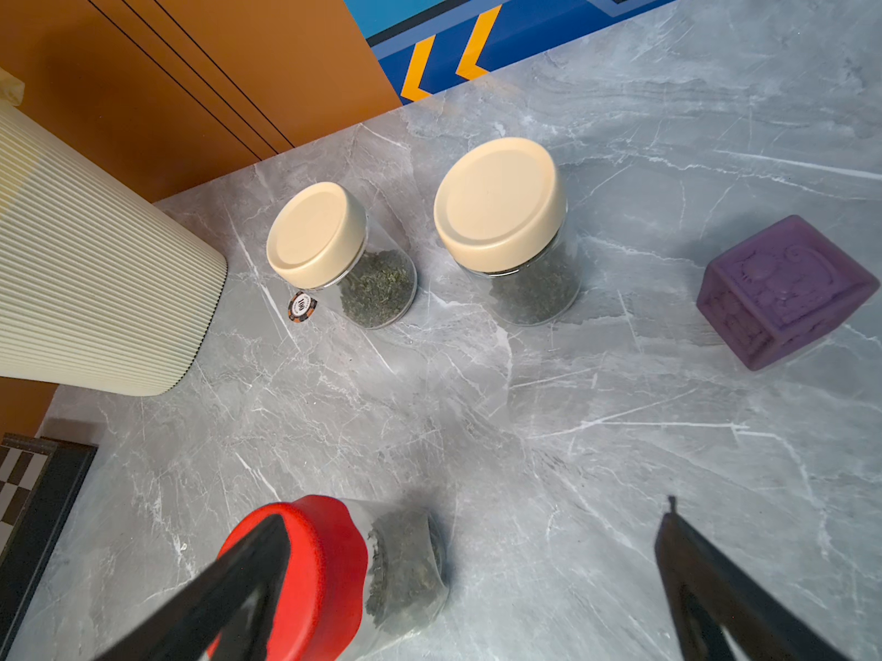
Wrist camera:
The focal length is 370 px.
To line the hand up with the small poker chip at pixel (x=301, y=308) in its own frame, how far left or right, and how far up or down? 199 millimeters left and 89 millimeters down
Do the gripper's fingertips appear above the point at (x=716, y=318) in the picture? No
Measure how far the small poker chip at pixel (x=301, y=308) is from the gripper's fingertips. Approx. 391 millimeters
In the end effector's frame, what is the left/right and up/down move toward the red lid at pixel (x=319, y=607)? 63 millimeters left and 78 millimeters down
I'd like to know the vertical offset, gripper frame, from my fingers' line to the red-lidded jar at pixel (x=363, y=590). 93 millimeters down
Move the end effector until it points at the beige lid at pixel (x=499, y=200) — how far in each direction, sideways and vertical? 15 millimeters right and 49 millimeters up
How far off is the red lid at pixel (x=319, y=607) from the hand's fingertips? Approx. 103 millimeters
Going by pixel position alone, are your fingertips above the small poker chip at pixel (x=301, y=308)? No
